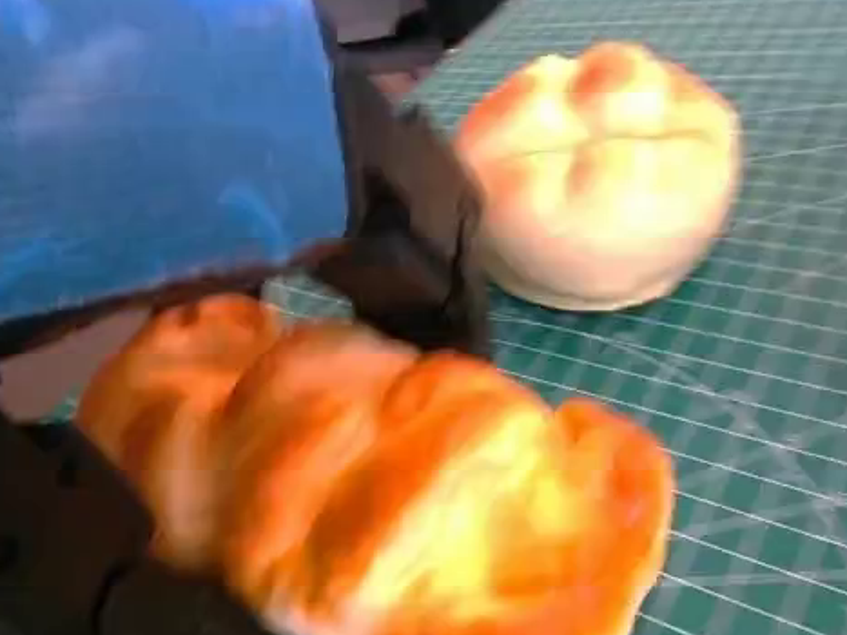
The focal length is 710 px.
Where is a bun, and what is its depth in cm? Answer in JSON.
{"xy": [606, 167], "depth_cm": 16.5}
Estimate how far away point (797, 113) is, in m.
0.229
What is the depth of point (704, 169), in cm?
16.6
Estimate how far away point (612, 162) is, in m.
0.165
